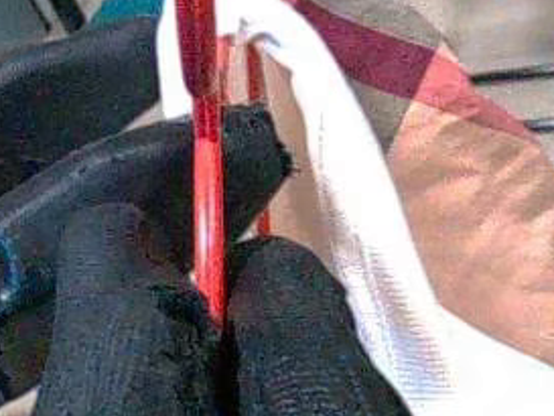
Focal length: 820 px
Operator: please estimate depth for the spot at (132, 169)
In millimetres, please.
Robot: ~110 mm
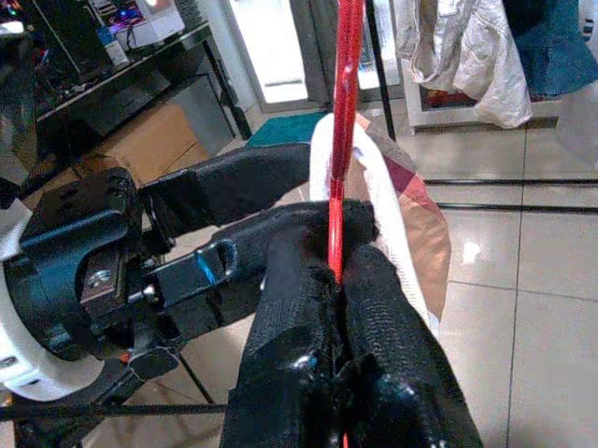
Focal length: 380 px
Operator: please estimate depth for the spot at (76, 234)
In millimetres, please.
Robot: ~116 mm
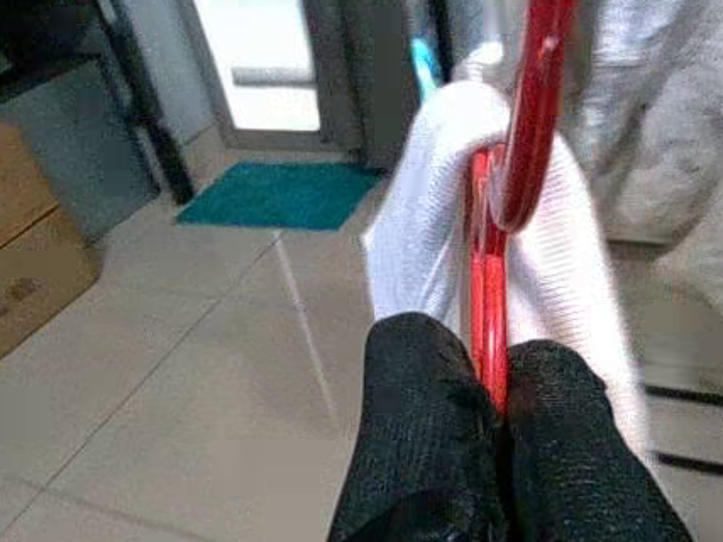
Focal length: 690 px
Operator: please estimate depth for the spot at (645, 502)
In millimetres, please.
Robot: ~61 mm
